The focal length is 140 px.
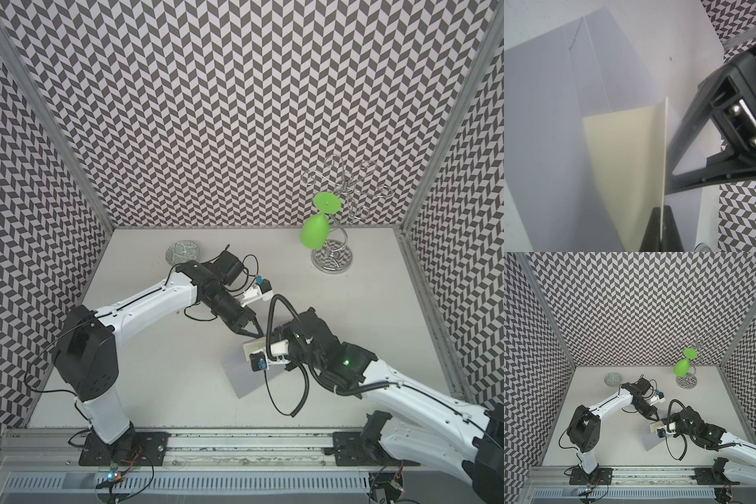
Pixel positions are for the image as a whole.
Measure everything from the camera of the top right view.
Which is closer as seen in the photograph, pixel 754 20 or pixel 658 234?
pixel 658 234

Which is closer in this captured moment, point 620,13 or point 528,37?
point 528,37

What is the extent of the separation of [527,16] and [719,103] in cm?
23.3

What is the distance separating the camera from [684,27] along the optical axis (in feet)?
1.540

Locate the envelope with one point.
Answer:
(527,130)

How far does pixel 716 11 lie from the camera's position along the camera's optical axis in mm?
606

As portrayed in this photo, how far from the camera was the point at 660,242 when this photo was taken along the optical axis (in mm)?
62

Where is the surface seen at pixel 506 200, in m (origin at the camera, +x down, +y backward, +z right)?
(0.073, -0.161, -0.128)

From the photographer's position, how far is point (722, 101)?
83 millimetres

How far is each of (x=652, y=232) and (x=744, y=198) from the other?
588mm

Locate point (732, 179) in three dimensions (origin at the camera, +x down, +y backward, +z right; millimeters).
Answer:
(38, -98, 77)

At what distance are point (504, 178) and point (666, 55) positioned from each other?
1.304 ft

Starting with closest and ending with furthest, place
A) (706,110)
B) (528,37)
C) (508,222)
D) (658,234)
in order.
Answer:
(658,234) < (706,110) < (508,222) < (528,37)

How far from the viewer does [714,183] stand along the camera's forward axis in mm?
103

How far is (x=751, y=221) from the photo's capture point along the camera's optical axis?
1.398 ft

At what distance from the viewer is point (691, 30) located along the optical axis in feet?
1.666

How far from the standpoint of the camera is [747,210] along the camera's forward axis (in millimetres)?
441

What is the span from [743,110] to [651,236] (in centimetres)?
8.0

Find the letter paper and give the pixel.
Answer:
(626, 157)
